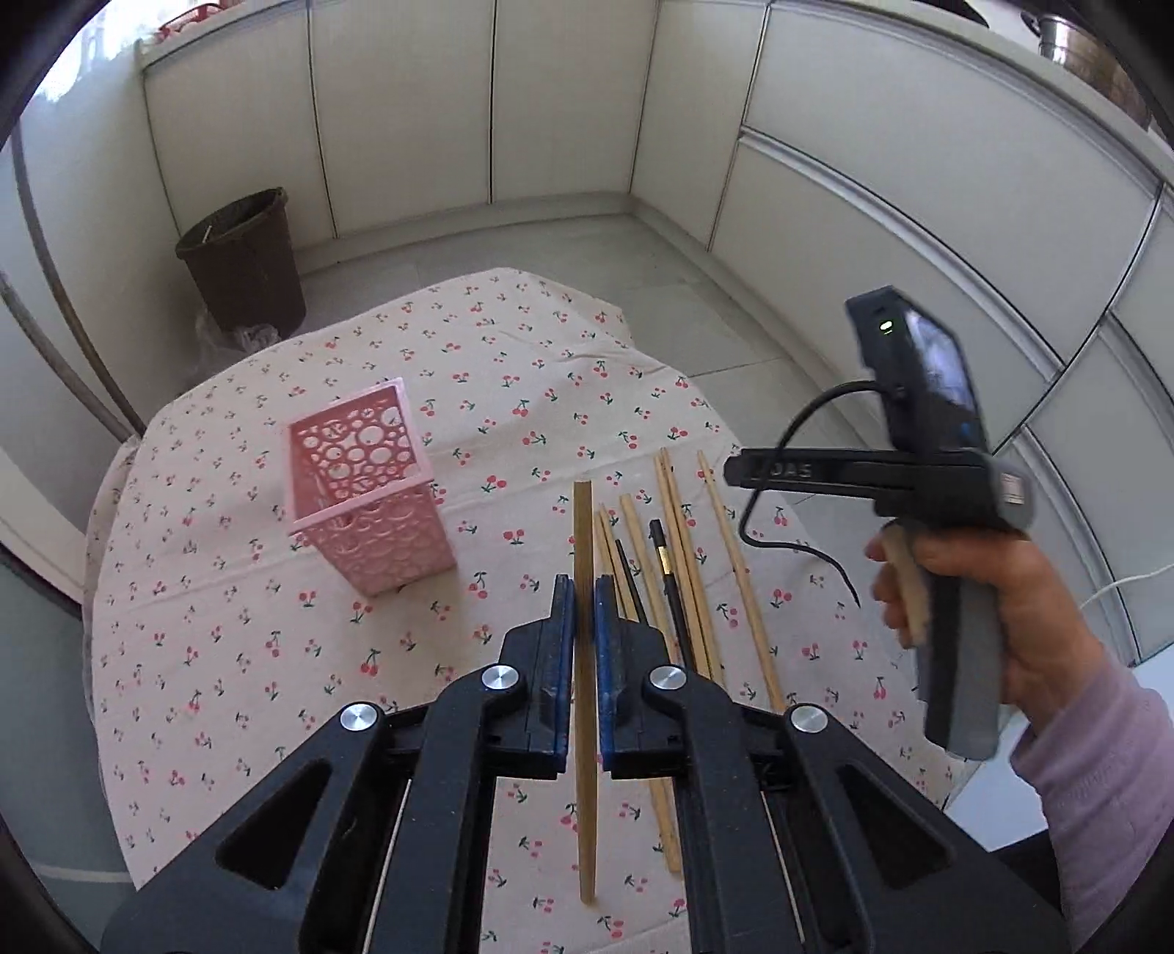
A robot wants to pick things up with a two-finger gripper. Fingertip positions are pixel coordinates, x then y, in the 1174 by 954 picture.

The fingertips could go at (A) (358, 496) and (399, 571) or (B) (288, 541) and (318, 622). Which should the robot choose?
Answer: A

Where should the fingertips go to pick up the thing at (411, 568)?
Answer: [[297, 544], [448, 481]]

